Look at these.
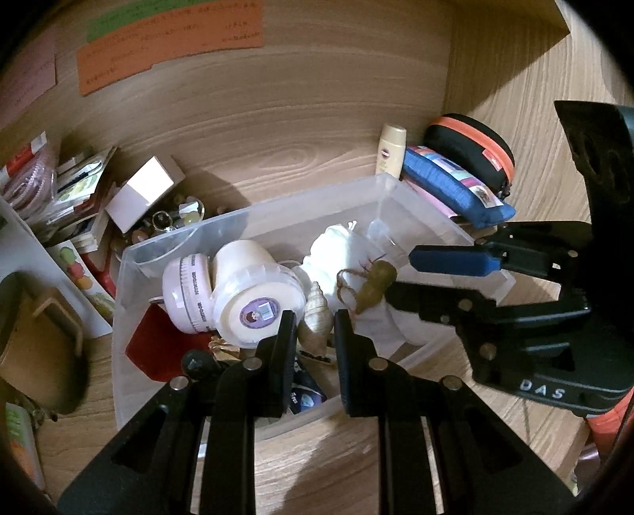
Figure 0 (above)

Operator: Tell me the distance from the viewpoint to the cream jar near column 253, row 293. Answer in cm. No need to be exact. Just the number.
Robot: 15
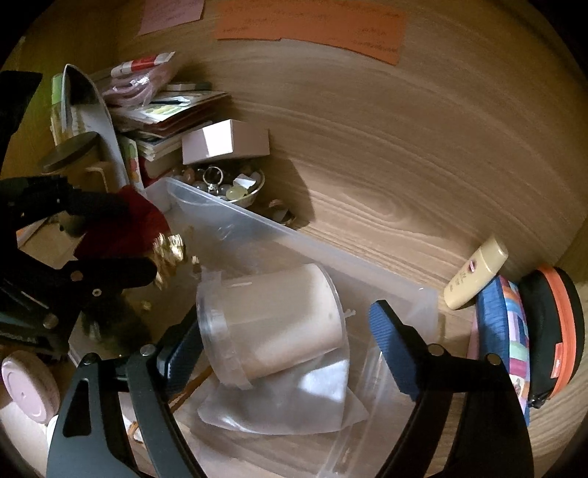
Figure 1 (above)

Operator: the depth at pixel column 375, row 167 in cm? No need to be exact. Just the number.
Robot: 22
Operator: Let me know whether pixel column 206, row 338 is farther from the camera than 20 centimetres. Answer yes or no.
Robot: no
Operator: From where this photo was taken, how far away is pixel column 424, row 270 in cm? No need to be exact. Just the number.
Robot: 26
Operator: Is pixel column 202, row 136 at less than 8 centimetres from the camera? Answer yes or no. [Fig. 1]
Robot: no
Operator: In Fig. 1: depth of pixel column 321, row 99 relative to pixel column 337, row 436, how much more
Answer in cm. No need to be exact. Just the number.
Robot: 8
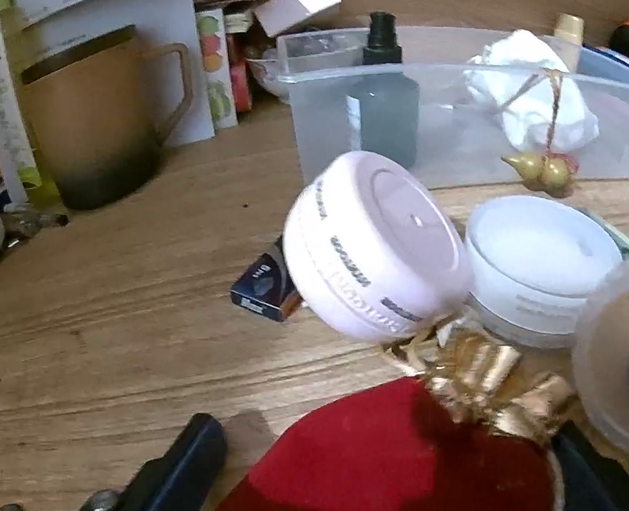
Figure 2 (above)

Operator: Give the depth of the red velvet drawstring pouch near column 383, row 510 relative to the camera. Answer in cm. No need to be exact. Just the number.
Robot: 8
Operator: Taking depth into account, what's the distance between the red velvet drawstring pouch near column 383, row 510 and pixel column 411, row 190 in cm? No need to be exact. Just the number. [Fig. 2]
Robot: 10
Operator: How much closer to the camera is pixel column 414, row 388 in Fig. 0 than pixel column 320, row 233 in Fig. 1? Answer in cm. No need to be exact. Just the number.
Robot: 22
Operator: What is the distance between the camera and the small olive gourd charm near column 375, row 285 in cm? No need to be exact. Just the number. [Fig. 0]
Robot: 16
